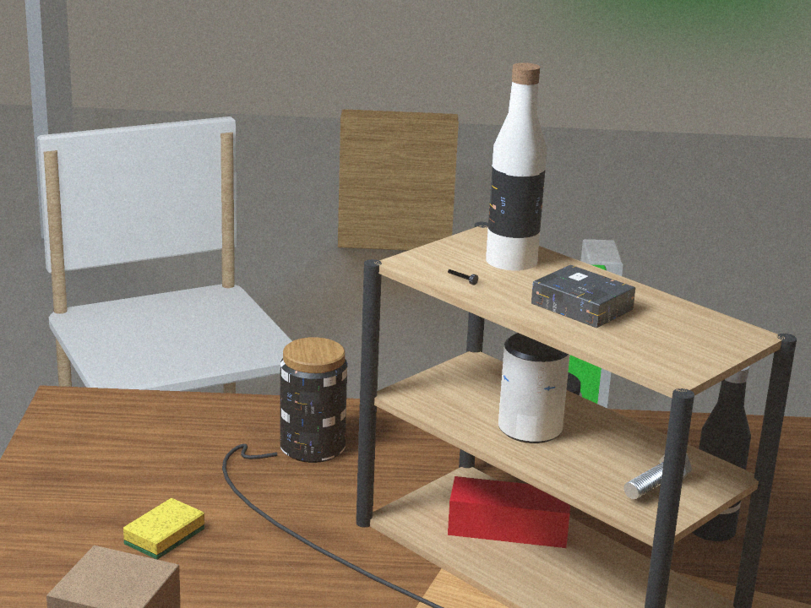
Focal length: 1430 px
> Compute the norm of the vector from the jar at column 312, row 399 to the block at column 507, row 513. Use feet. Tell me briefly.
Best guess: 1.0 ft.
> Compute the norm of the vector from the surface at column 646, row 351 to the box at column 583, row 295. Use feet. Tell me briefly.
Best guess: 0.3 ft.
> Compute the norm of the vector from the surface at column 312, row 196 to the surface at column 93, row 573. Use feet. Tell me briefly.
Best guess: 12.1 ft.
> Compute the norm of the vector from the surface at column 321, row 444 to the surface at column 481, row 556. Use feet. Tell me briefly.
Best guess: 1.0 ft.
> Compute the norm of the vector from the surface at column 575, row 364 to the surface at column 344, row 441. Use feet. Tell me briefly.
Best guess: 3.4 ft.
